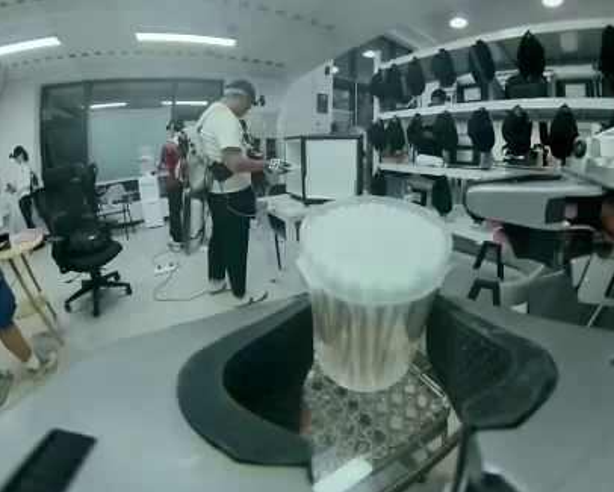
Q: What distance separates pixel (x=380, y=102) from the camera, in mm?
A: The range from the camera to pixel (x=380, y=102) is 1518 millimeters.
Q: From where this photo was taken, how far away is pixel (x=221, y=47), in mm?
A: From the lens, pixel (x=221, y=47) is about 2865 millimeters away.
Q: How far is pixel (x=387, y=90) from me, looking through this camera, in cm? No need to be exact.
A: Pixel (x=387, y=90) has a depth from the camera of 136 centimeters.
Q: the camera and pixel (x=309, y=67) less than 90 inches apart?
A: nope
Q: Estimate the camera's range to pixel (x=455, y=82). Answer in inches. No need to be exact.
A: Seen from the camera, pixel (x=455, y=82) lies at a depth of 41 inches.
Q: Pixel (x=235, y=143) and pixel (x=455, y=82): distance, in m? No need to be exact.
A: The distance separating pixel (x=235, y=143) and pixel (x=455, y=82) is roughly 1.49 meters.
